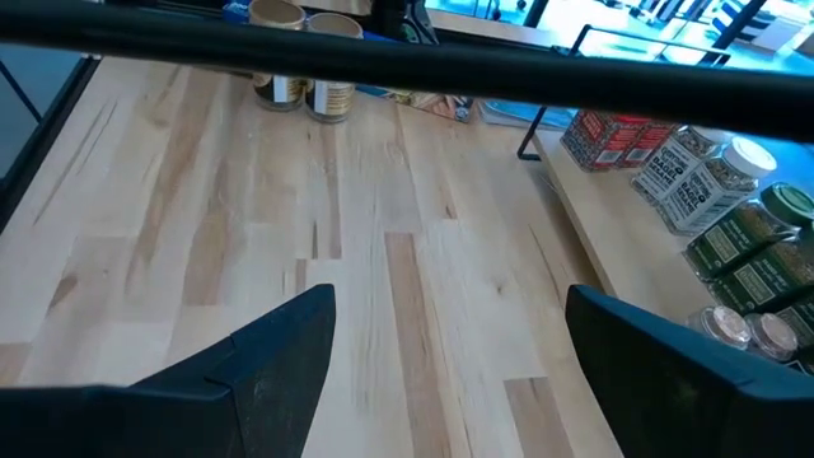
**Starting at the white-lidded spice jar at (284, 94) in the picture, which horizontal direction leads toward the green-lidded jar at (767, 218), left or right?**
right

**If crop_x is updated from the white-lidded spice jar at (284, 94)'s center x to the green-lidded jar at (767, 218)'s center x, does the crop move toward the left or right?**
right

